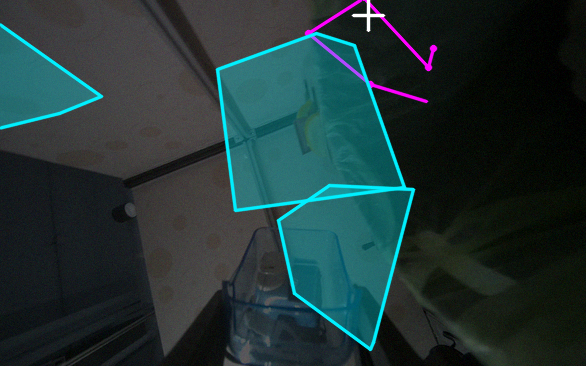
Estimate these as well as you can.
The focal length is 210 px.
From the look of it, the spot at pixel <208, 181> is 84.7 centimetres from the camera.
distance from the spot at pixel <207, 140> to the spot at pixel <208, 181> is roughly 15.9 centimetres
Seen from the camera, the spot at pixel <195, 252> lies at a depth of 80.2 centimetres.
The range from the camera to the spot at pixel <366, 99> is 18.5 centimetres.
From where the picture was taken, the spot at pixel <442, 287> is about 11.3 centimetres away.
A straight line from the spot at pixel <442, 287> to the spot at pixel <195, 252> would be 85.3 centimetres long.
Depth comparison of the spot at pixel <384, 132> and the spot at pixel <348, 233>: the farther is the spot at pixel <348, 233>.
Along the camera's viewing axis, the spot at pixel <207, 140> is 80.2 centimetres out.
